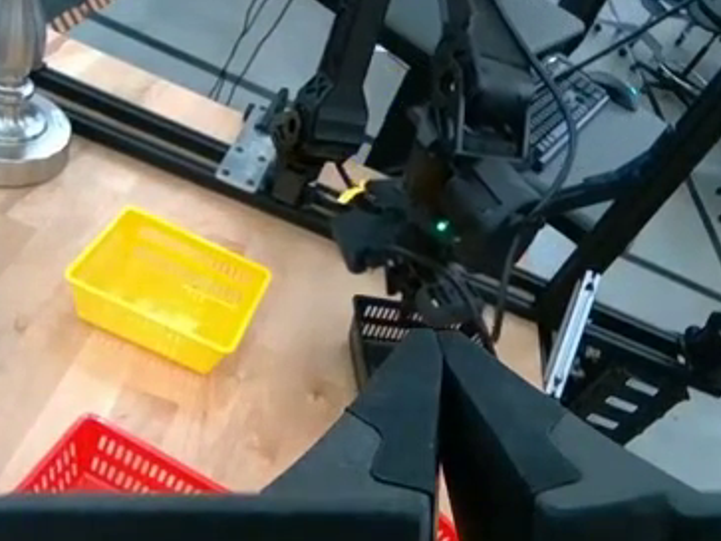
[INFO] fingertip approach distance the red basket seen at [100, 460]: 29 cm
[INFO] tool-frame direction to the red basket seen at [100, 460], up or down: down
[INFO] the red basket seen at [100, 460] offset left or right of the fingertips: left by 21 cm
